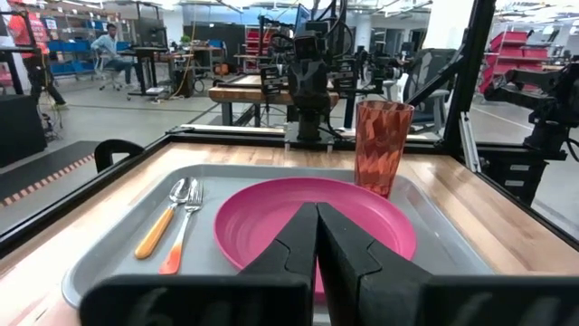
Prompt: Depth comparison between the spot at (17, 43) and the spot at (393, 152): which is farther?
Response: The spot at (17, 43)

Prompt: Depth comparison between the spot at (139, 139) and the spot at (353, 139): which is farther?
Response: The spot at (139, 139)

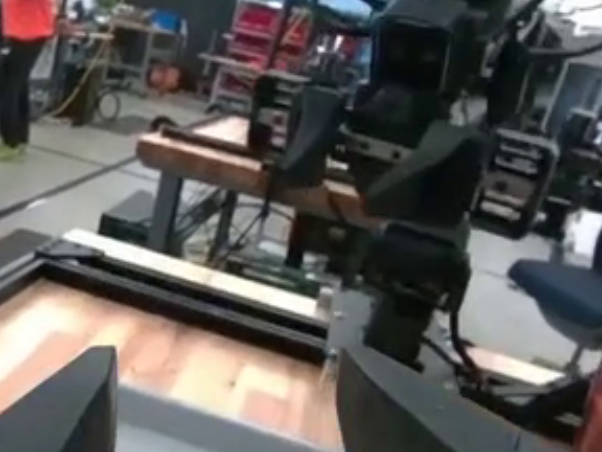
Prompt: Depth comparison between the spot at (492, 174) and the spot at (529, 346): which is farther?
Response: The spot at (529, 346)

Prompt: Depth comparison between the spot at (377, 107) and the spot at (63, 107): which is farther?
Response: The spot at (63, 107)

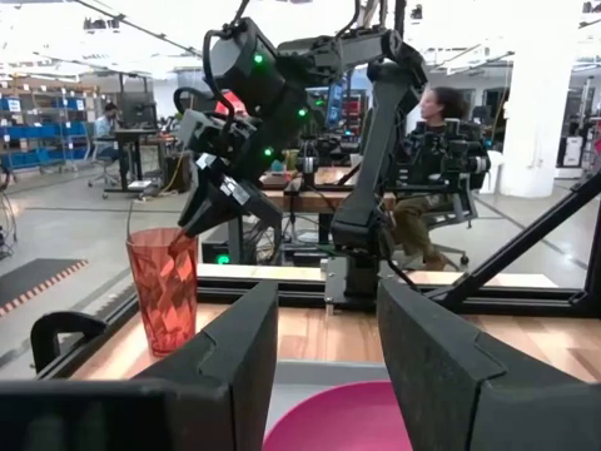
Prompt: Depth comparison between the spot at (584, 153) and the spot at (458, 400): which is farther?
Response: The spot at (584, 153)

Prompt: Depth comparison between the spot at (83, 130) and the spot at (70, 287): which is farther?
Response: The spot at (83, 130)

